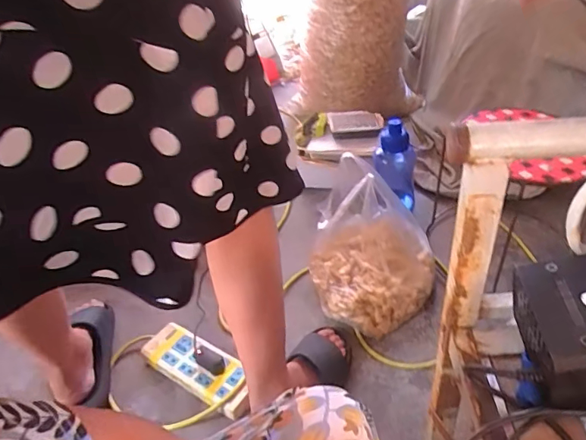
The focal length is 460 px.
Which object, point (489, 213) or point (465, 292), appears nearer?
point (489, 213)

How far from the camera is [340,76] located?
1.558 meters

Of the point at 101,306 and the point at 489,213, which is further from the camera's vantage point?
the point at 101,306

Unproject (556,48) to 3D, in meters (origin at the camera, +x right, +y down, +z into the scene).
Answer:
(0.625, -0.405, 0.989)

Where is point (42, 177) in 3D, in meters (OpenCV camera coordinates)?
(-0.188, -0.034, 0.384)

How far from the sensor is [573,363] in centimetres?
33.2

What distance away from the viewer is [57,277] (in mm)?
478

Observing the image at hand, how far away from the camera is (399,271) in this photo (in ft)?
3.105

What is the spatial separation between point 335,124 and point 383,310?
65.4 cm

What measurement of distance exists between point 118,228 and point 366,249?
0.628 meters

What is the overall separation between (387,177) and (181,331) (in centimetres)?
61.5

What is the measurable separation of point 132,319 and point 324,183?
1.839 feet

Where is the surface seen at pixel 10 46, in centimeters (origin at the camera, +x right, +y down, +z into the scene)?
(-17.1, -10.8, 30.6)

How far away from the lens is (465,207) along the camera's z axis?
373 millimetres

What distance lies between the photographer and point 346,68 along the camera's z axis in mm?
1534

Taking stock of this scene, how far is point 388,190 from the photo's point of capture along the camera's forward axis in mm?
966

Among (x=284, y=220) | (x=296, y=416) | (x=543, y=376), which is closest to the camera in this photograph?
(x=296, y=416)

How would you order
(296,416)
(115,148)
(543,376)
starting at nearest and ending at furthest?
(296,416)
(543,376)
(115,148)

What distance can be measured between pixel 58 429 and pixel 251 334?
41.5cm

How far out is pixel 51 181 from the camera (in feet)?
1.282

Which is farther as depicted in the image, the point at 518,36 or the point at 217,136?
the point at 518,36

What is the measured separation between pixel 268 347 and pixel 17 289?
332mm

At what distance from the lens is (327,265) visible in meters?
0.980
